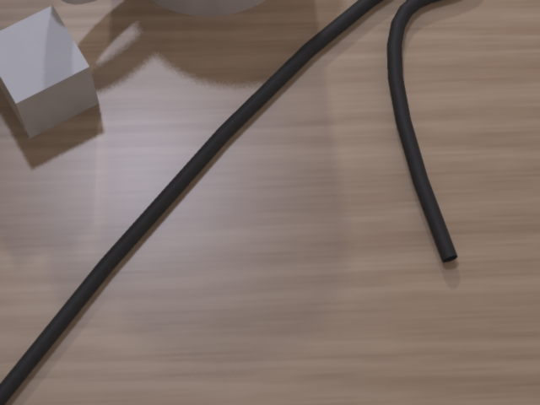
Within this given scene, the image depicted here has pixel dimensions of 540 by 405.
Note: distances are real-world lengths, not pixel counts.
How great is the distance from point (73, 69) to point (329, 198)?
104 mm

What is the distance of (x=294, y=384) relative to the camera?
17.99 inches

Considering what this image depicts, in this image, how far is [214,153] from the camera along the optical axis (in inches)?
19.13

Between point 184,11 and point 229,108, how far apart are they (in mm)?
45

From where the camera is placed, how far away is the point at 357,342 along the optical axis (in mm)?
463

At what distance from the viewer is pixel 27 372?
0.454 metres

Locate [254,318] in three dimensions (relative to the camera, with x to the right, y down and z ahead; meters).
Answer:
(-0.006, 0.041, 0.466)

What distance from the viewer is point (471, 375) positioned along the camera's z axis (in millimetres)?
458

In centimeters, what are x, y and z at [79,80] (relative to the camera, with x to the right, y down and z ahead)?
(-6.9, -4.4, 47.5)

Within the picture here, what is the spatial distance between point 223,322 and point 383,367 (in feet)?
0.193

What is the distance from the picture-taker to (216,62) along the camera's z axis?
505mm

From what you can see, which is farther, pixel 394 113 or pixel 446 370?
pixel 394 113

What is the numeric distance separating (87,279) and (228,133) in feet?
0.249

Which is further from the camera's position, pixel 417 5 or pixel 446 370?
pixel 417 5

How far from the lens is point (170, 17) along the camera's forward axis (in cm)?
51.2

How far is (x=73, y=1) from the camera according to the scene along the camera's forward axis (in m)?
0.480

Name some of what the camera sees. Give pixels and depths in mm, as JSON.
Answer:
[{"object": "block", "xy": [44, 72], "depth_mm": 469}]
